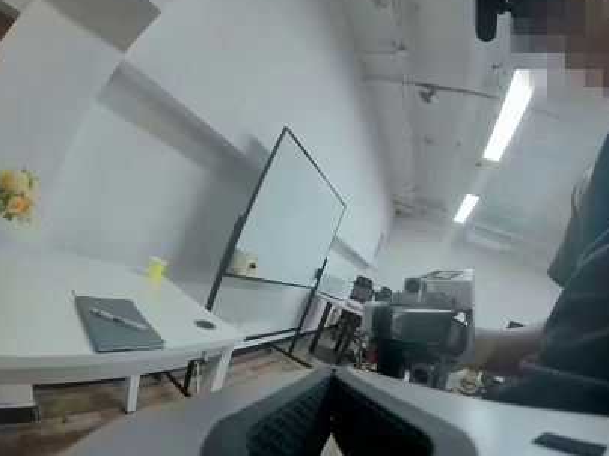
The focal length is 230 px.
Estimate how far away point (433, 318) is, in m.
0.18
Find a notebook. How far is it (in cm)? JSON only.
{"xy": [124, 339], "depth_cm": 34.1}
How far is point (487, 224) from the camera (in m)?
4.05
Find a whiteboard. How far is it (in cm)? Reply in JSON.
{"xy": [294, 211], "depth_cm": 148.6}
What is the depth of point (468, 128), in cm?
229.7
